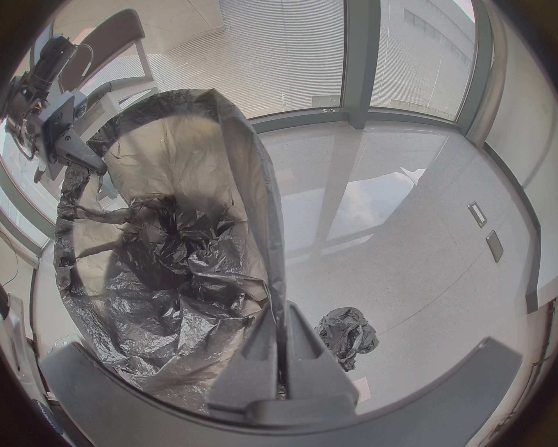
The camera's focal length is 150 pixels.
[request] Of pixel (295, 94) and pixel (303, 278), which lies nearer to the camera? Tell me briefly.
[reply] Pixel (303, 278), it seems.
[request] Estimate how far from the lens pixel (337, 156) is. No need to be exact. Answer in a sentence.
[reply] It's 552 millimeters away.
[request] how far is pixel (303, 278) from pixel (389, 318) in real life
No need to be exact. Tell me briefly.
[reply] Best guess: 229 millimeters.
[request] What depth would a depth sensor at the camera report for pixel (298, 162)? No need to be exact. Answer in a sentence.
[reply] The depth is 550 millimeters.
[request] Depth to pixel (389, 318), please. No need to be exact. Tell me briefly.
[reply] Estimated at 257 millimeters.
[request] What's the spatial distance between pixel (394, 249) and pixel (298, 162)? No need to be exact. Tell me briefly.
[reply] Estimated: 441 millimeters.
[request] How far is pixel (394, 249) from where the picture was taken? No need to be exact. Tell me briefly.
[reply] Depth: 338 millimeters.
